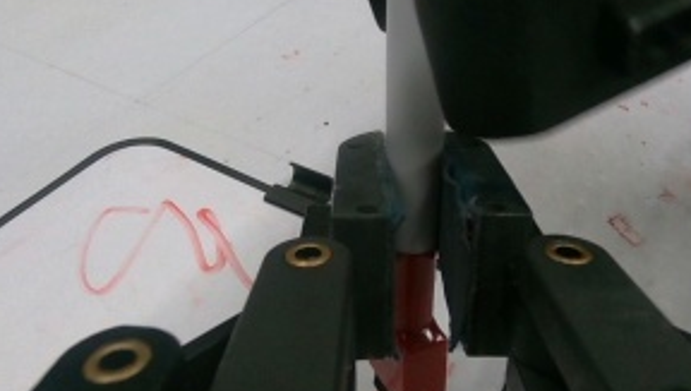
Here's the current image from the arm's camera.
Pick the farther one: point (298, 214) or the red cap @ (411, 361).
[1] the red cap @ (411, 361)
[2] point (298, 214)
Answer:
[2] point (298, 214)
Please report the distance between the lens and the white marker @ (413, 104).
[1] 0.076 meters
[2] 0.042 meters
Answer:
[1] 0.076 meters
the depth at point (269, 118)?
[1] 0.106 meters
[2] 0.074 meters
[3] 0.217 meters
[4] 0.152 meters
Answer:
[3] 0.217 meters
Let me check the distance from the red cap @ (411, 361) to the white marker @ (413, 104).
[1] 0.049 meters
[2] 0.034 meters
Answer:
[1] 0.049 meters
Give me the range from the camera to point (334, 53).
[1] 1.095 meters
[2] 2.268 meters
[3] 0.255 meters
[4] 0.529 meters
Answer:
[3] 0.255 meters
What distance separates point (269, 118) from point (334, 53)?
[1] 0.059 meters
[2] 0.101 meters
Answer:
[1] 0.059 meters
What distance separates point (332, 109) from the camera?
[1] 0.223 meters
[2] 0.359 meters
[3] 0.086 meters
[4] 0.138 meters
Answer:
[1] 0.223 meters
